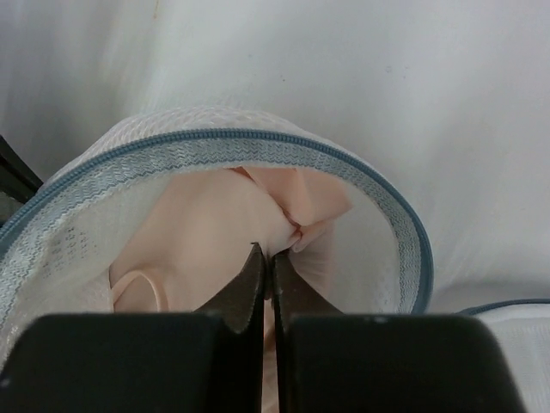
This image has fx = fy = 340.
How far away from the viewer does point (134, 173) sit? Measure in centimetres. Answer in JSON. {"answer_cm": 10.0}
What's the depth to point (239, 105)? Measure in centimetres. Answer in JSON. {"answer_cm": 16.9}
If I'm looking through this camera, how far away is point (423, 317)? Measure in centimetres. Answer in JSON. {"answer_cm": 3.4}
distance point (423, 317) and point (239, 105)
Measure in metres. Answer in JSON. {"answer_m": 0.152}
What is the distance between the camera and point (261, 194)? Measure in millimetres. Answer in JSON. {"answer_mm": 144}
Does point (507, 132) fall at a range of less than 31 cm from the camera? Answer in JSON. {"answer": true}
